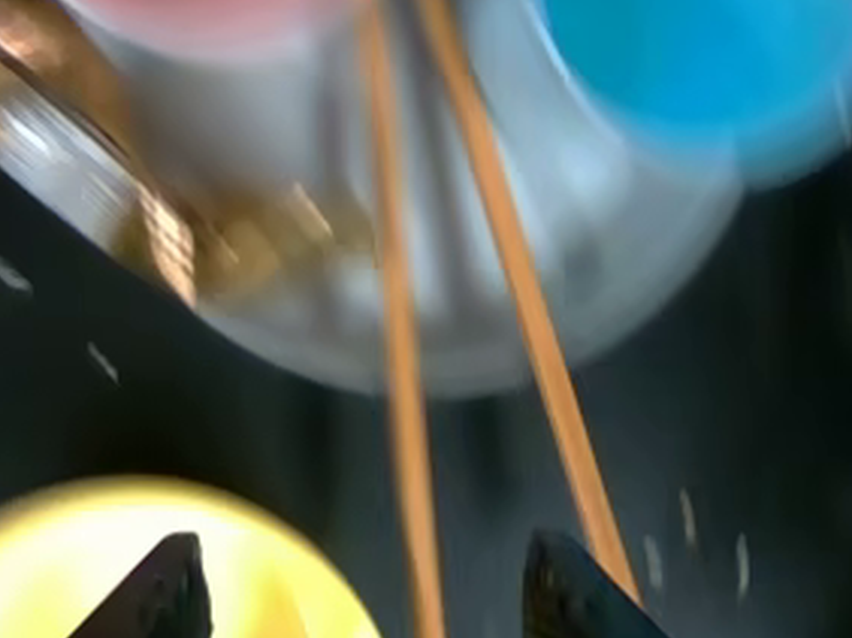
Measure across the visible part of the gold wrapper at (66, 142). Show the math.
Real span ~ 3.6 cm
Endpoints: (33, 194), (114, 70)
Span in pixels = sqrt((114 - 33)**2 + (194 - 70)**2) = 148 px
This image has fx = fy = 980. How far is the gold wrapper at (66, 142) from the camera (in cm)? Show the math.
Depth = focal length * real span / span in pixels = 980 * 3.6 / 148 = 23.8 cm
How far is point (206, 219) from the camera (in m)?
0.247
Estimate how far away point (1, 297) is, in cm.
25.2
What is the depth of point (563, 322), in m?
0.261
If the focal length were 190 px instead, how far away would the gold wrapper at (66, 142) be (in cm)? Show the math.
Depth = focal length * real span / span in pixels = 190 * 3.6 / 148 = 4.6 cm
